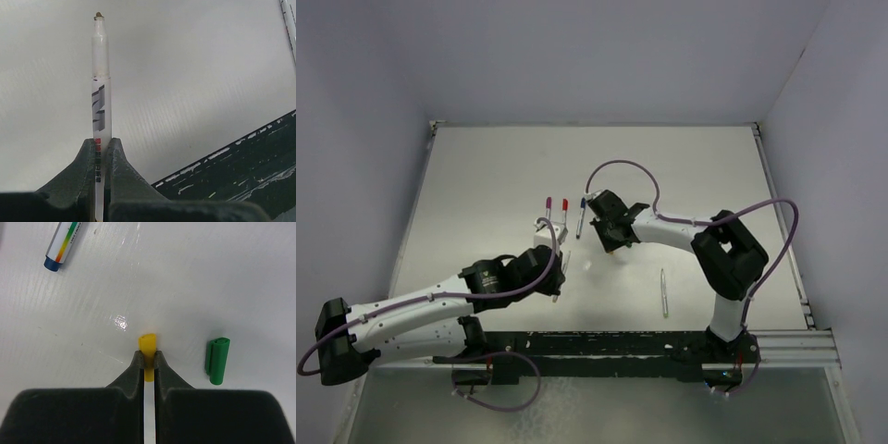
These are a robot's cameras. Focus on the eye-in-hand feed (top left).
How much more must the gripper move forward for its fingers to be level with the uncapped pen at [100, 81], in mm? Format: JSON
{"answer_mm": 12}
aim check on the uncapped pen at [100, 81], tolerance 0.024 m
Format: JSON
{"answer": false}
